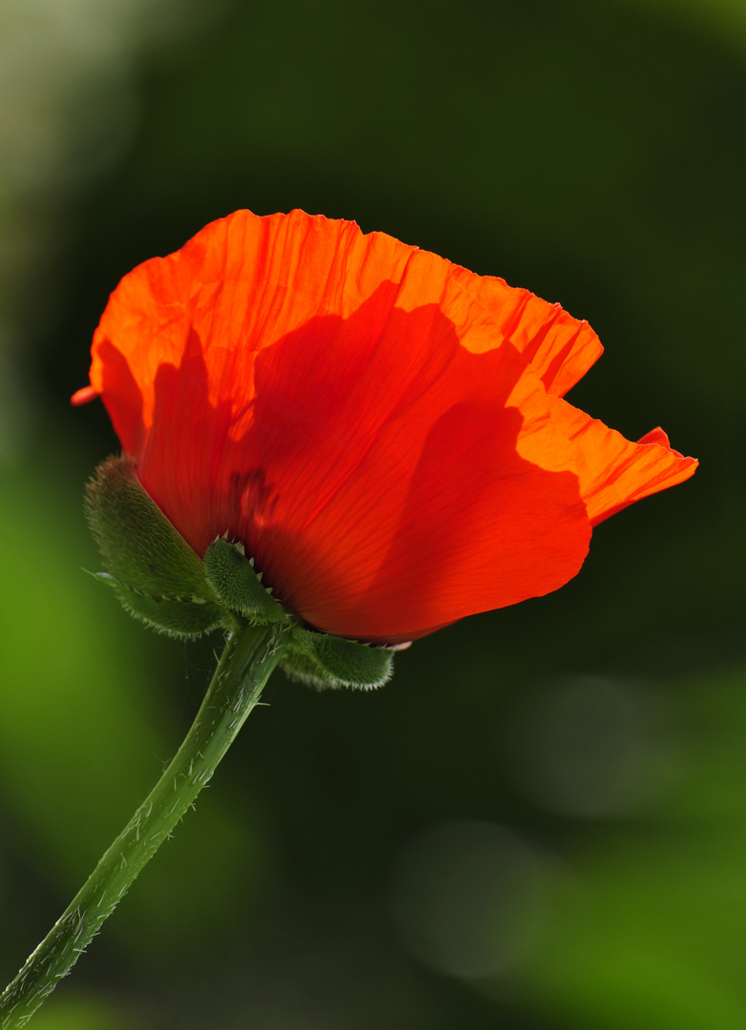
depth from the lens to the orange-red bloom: 21.5 cm
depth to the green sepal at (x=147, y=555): 22.1 cm
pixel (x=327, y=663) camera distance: 22.9 cm
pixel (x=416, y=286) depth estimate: 21.0 cm
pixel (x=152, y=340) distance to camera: 21.0 cm
